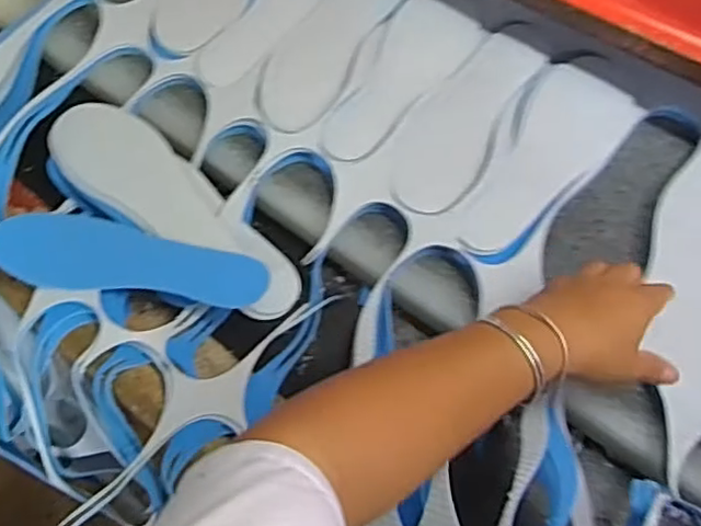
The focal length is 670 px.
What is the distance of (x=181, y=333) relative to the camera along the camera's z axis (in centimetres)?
56.2

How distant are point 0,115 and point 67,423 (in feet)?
1.10

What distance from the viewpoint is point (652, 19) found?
659mm

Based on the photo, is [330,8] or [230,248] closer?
[230,248]

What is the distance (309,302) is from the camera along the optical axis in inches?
24.40

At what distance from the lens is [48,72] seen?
0.72 metres

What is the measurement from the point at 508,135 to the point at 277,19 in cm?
26.9

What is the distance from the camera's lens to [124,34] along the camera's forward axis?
27.60 inches

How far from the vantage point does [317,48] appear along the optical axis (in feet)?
2.33

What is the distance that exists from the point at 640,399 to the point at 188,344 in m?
0.37

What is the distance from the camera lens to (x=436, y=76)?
27.68 inches

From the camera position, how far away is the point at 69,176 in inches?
24.48

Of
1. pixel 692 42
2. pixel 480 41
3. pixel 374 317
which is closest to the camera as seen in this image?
pixel 374 317

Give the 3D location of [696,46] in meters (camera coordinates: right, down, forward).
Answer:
(0.286, -0.183, 0.646)

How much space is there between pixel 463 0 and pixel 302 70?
0.19m

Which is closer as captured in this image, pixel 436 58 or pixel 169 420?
pixel 169 420

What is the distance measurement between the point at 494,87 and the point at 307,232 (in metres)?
0.23

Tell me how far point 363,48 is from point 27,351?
0.45 m

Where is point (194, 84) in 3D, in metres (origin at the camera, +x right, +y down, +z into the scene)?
(-0.164, -0.184, 0.686)

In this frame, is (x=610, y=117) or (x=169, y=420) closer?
(x=169, y=420)

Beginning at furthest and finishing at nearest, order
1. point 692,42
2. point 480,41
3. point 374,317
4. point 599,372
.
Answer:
1. point 480,41
2. point 692,42
3. point 374,317
4. point 599,372

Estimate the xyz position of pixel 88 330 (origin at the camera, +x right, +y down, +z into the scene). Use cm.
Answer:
(-22.3, 5.7, 53.8)

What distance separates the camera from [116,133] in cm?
64.8
